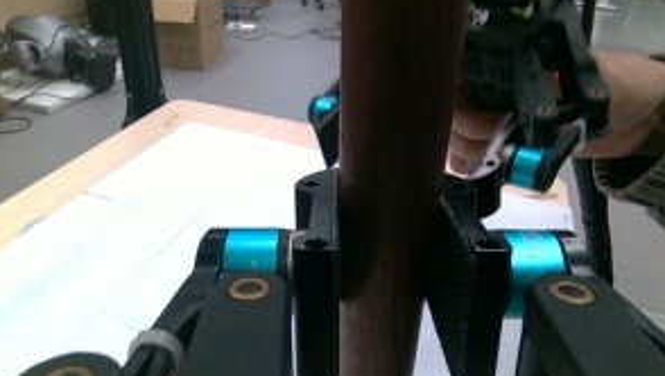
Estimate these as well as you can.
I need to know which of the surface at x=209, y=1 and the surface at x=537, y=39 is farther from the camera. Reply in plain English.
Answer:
The surface at x=209, y=1 is more distant.
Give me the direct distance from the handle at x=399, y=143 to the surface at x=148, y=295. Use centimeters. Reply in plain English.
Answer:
About 37.3 centimetres.
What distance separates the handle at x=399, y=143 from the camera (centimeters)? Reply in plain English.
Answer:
It's about 8.3 centimetres away.
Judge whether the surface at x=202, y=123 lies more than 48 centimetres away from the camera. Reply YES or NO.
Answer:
YES
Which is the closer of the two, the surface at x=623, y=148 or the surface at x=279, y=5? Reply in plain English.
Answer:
Should be the surface at x=623, y=148.
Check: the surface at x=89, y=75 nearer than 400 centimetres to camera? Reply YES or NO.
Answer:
YES
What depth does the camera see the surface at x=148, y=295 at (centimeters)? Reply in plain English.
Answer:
The depth is 40.4 centimetres.
